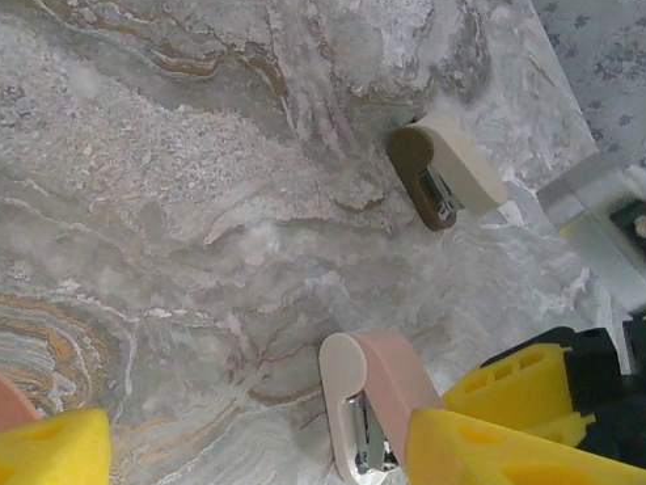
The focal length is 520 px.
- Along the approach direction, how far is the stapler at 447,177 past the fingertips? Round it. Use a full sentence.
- Measured along the approach axis, the fingertips are short of the stapler at 447,177 by 20 centimeters.
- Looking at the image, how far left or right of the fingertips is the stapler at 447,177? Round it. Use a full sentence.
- The lateral move that lines the hand up with the stapler at 447,177 is 10 centimeters to the right.
